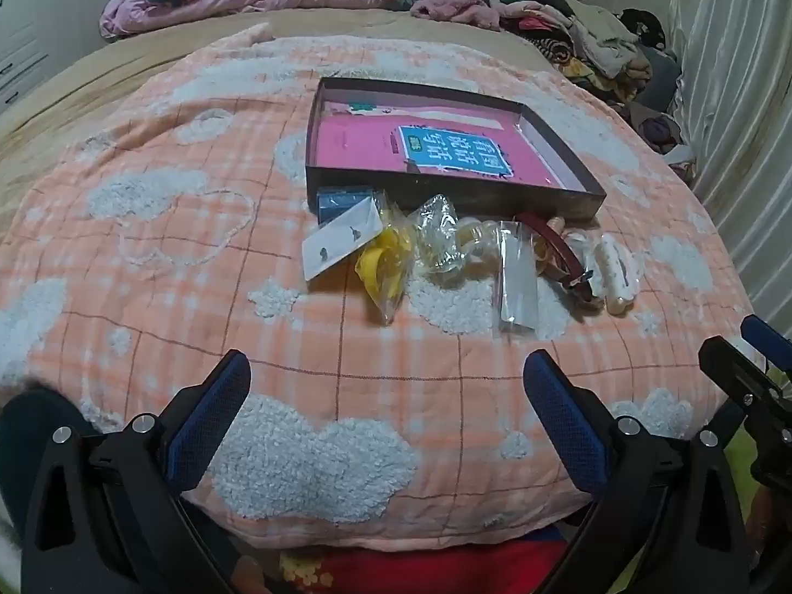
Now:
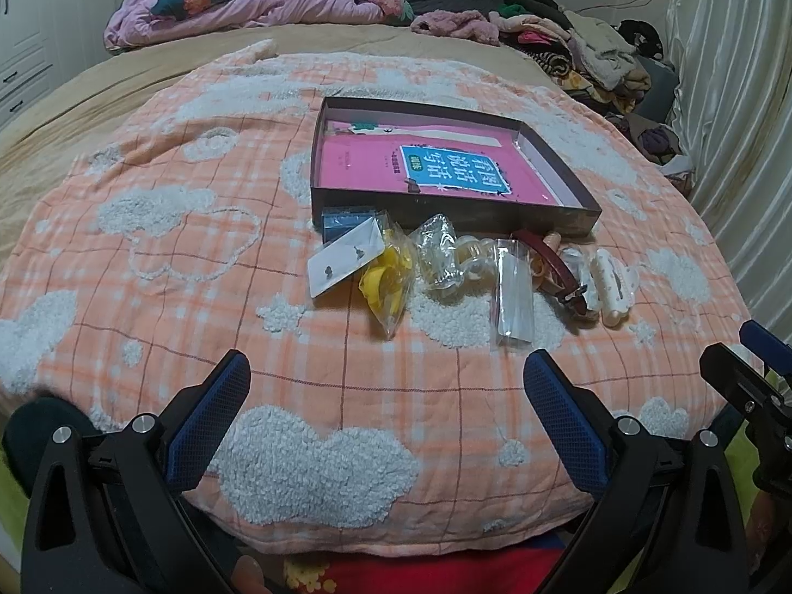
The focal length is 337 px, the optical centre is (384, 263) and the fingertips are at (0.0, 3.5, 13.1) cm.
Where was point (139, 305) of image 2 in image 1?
[128, 292]
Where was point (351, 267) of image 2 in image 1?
[347, 249]
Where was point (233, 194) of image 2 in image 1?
[226, 176]
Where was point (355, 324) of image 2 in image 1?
[352, 309]
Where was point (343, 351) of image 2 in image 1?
[338, 337]
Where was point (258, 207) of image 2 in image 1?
[251, 188]
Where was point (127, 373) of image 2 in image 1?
[116, 363]
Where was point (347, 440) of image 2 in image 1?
[343, 431]
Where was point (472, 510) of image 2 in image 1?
[473, 504]
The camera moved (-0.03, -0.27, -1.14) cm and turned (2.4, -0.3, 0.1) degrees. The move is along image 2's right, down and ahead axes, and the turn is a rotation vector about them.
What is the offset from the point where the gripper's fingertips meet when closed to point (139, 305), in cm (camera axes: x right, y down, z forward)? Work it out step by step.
In image 1: (128, 292)
Lens distortion: too large to triangulate
Depth by eye: about 21.0 cm
Right of the camera: about -19.2 cm
Down from the camera: about 3.3 cm
Offset = (right, down, depth) - fingertips = (-19.2, 3.3, 21.0) - (0.0, 3.5, 13.1) = (-19.2, -0.2, 7.9) cm
Between the fingers? no
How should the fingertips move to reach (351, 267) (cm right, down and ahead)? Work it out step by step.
In image 1: (347, 249)
Lens distortion: small
With the camera's turn undone = (347, 249) rotated by (-2.4, 0.3, -0.1) degrees = (349, 263)
Parallax in y = 263 - 267 = -4 px, too small to triangulate
Depth by eye: about 22.4 cm
Right of the camera = (x - centre x) * depth / focal length = (351 - 384) * 22.4 / 337 = -2.2 cm
Down from the camera = (y - centre y) * depth / focal length = (267 - 263) * 22.4 / 337 = 0.3 cm
Offset = (right, down, depth) - fingertips = (-2.2, 0.3, 22.4) - (0.0, 3.5, 13.1) = (-2.2, -3.2, 9.3) cm
Between the fingers? no
